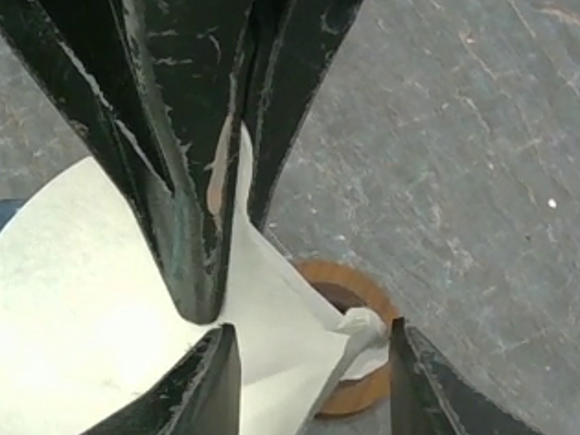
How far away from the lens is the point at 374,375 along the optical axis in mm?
480

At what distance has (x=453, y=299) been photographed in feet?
1.760

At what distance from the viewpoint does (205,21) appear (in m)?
0.108

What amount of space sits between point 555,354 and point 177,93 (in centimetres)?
47.6

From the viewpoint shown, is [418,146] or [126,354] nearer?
[126,354]

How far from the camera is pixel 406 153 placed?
588 mm

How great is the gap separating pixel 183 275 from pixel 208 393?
0.058 metres

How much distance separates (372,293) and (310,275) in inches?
1.66

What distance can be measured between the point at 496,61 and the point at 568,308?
22.0 cm

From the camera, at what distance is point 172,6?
10.3 cm

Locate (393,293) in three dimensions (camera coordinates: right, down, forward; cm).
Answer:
(6.9, 5.1, 52.7)

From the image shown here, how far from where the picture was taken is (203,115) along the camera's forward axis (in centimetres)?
12.6

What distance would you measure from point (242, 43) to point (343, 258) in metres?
0.418

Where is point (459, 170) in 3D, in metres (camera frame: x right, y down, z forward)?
(0.127, -0.035, 0.593)

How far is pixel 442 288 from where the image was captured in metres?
0.539

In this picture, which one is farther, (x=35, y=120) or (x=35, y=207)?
(x=35, y=120)

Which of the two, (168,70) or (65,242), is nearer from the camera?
(168,70)

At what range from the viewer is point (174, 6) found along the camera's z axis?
4.05 inches

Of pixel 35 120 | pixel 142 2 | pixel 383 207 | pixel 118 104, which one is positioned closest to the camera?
pixel 142 2

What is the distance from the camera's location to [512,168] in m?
0.608

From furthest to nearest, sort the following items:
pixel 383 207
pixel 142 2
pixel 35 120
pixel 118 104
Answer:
pixel 383 207 → pixel 35 120 → pixel 118 104 → pixel 142 2

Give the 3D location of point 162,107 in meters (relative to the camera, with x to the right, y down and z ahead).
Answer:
(-0.019, -0.016, 0.120)

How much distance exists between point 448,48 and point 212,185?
21.61 inches
